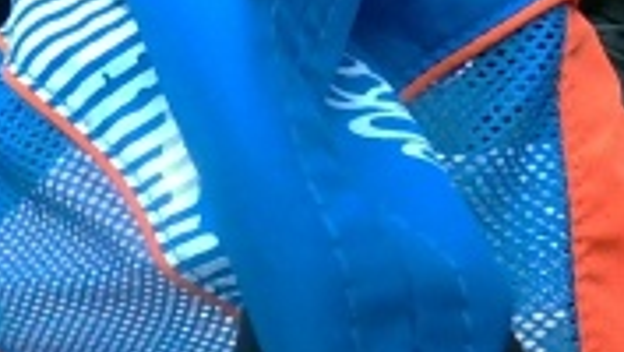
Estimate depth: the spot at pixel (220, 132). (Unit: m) 0.08 m
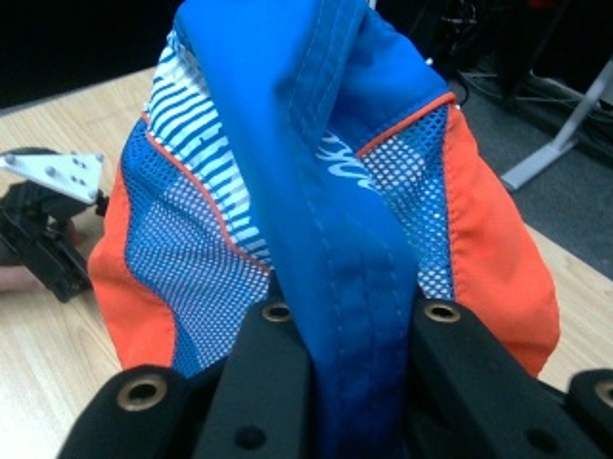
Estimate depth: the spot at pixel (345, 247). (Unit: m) 0.07 m
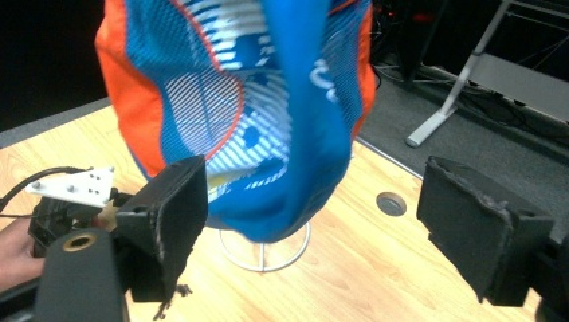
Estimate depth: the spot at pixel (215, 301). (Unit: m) 0.36 m
